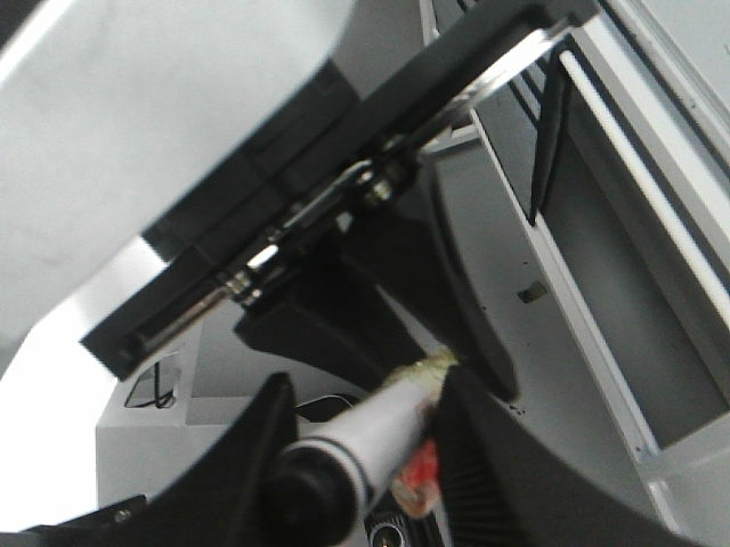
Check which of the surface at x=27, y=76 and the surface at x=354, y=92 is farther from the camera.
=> surface at x=354, y=92
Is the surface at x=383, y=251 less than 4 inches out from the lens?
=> No
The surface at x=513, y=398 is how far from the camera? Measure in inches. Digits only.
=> 6.8
